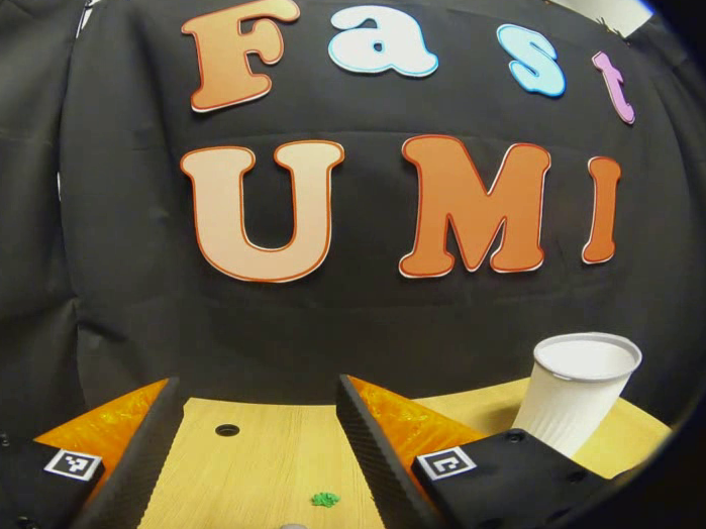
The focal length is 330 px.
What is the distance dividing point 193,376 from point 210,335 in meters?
0.134

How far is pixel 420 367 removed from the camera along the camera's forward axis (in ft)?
2.419

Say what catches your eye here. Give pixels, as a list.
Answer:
- green scrap (324, 500)
- bin (574, 392)

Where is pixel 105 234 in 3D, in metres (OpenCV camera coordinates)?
(-0.529, -0.067, 0.546)

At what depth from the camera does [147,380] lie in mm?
603

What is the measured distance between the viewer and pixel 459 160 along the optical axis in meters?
0.676

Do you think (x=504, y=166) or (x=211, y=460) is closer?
(x=211, y=460)

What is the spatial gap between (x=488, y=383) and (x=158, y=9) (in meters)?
1.543

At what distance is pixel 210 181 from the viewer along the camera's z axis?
621 mm

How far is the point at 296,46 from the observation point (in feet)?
2.000

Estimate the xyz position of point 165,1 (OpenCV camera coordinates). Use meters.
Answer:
(-0.479, -0.908, 0.528)

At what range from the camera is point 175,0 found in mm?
534

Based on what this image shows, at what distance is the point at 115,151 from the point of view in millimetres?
553

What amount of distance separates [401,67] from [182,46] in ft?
1.864

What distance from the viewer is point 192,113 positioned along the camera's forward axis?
1.968 feet

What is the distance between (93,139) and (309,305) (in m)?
0.673
